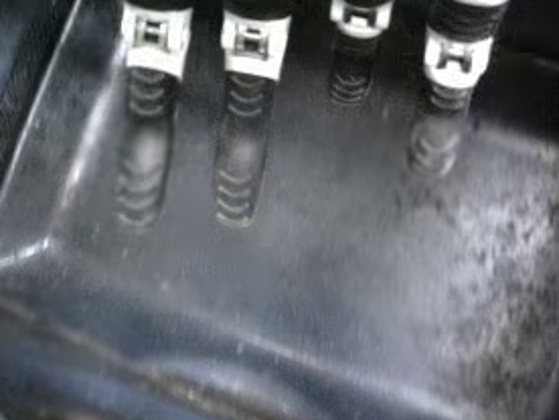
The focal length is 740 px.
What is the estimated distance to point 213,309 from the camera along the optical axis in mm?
358

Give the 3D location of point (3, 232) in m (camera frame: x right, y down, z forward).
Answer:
(-0.139, 0.014, 0.361)

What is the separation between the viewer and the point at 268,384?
1.091ft

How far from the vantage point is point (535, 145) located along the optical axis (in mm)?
316

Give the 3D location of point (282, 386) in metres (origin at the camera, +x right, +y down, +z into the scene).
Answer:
(0.001, 0.080, 0.332)

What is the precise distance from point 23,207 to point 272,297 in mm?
134

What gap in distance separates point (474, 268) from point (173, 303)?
14.5 centimetres

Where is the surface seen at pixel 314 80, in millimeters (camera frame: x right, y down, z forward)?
(17, -62, 351)

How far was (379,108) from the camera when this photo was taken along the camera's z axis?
1.120 ft

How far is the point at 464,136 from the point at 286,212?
0.09m

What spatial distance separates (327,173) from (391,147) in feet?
0.11

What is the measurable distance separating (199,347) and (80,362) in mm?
58

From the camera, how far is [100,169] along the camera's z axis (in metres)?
0.38

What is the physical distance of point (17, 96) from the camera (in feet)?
1.13

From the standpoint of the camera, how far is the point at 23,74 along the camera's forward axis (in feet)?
1.12

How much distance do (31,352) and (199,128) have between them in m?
0.14

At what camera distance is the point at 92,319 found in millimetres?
353

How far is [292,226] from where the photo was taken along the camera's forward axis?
13.84 inches
